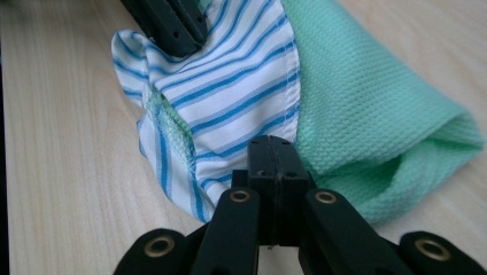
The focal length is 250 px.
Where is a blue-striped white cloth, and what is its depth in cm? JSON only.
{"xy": [217, 95], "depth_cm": 9.8}
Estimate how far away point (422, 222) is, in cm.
10.5
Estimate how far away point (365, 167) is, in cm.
9.2
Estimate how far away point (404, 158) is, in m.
0.098
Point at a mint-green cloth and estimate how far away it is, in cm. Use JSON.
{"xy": [389, 136], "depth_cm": 10.4}
